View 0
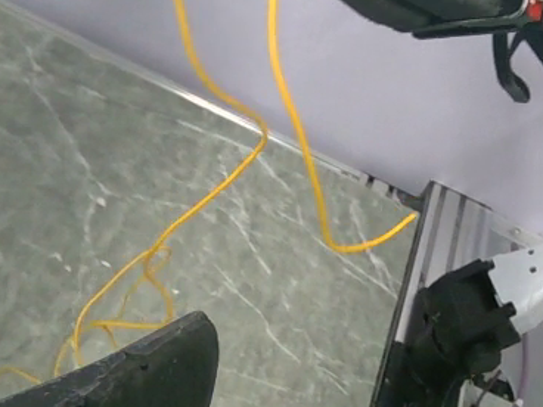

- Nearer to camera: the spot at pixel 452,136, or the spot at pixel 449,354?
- The spot at pixel 449,354
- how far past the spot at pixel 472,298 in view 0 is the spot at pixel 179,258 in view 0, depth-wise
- Around 12.6 centimetres
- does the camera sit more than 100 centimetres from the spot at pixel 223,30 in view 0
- No
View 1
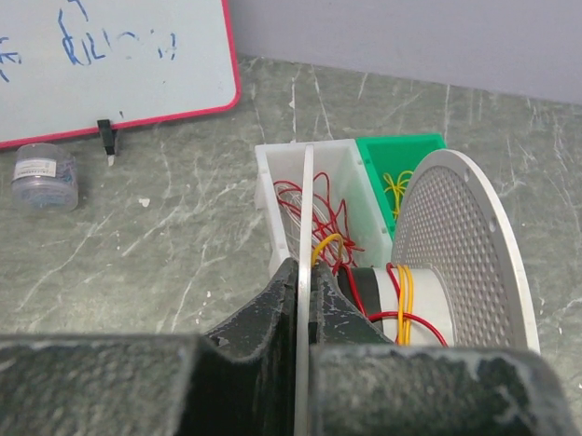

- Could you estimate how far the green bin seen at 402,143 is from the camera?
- Around 49.1 centimetres
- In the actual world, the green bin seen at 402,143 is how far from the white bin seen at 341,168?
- Around 8.1 centimetres
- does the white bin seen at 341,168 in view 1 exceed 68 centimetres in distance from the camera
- No
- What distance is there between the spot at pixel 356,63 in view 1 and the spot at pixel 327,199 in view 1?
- Around 27.0 centimetres
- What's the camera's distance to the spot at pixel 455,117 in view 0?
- Around 77.4 centimetres
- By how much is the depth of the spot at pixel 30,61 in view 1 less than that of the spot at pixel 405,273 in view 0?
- 28.8 centimetres
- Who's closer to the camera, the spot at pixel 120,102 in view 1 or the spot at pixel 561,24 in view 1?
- The spot at pixel 120,102 in view 1
